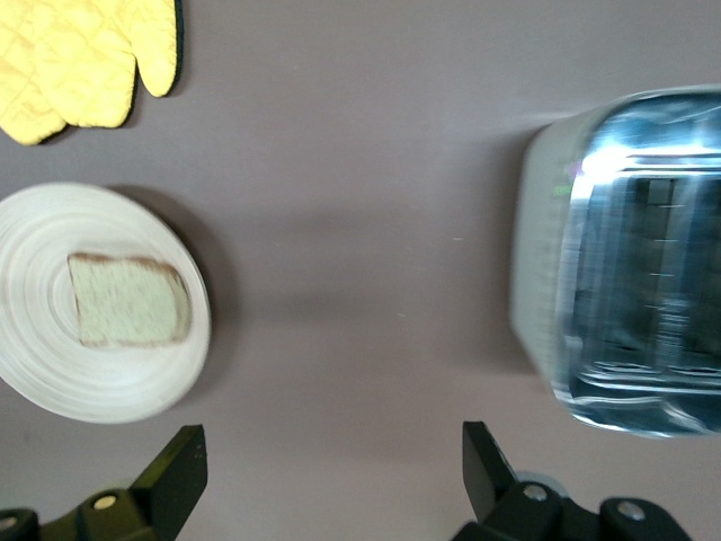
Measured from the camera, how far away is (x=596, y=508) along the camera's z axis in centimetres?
54.1

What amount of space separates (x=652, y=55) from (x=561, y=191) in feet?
0.767

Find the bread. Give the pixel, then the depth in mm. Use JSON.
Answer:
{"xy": [125, 313], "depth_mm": 536}

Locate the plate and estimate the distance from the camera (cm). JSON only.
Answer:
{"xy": [114, 389], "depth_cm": 56.3}

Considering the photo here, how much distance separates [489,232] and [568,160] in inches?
6.93

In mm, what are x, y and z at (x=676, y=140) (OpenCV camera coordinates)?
(202, -85, 278)

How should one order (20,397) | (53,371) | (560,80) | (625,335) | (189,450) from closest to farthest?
(189,450) → (625,335) → (560,80) → (53,371) → (20,397)

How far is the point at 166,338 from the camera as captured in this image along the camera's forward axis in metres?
0.537

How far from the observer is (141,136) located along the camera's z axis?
51.1 centimetres

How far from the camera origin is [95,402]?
565mm

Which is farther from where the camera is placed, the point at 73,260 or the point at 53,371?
the point at 53,371

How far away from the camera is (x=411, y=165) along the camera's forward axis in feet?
1.571

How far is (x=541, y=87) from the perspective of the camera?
44.5 centimetres

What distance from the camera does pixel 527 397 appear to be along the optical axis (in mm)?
520

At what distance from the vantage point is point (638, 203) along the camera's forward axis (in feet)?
0.978

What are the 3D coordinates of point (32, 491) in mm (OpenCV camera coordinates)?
(-493, 327, 645)

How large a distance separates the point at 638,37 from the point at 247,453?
0.660m

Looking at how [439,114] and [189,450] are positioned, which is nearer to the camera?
[189,450]

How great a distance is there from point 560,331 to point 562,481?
32.3 cm

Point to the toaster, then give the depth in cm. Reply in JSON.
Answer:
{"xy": [630, 311], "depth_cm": 31.8}
